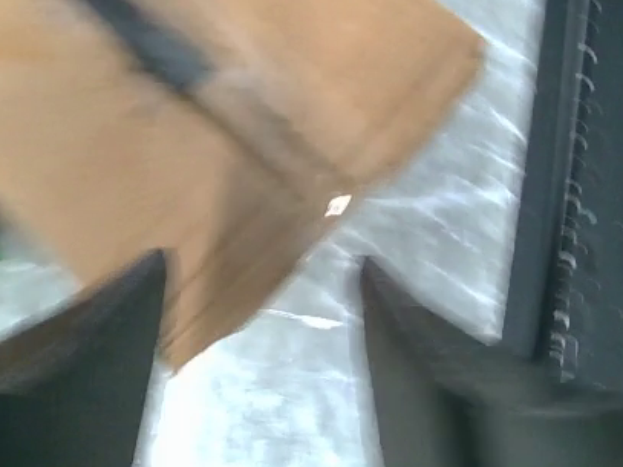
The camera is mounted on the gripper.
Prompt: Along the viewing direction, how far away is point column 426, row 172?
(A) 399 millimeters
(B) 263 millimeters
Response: A

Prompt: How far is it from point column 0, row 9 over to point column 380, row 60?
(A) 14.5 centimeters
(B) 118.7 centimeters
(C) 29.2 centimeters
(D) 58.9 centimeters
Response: A

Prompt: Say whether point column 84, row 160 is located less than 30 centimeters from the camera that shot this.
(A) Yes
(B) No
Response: A

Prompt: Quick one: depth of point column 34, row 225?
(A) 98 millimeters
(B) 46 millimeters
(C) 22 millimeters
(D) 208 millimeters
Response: D

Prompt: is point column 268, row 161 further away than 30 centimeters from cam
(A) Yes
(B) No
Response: B

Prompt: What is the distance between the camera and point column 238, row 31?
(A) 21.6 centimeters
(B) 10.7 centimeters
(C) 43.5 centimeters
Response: A

